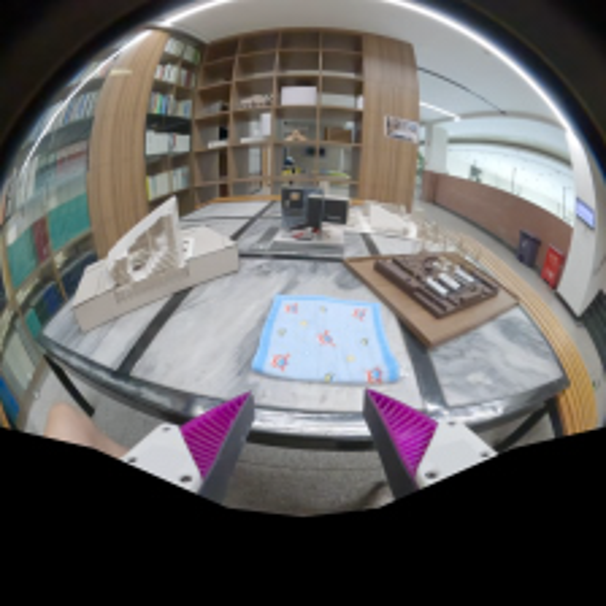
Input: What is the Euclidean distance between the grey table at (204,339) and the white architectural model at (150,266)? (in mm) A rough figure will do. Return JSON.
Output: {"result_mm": 293}
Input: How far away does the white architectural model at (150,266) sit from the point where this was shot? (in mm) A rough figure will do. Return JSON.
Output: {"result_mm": 547}
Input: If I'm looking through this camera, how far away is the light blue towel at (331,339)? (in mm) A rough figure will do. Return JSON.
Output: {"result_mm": 466}
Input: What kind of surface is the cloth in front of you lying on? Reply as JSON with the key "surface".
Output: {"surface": "a grey marble-look table with dark stripes"}
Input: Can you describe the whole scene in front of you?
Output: I'm facing a large grey marble-look table with a light blue patterned cloth near its front edge. A white model sits on the left, a brown model on a flat board is on the right, and some dark box-like items stand towards the back. Behind the table are tall wooden shelves, with books on the left and a walkway on the right.
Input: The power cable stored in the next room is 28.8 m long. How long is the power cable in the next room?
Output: It is 28.8 m long.
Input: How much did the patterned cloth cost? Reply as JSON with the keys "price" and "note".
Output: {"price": null, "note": "I can't tell the price from the photo"}
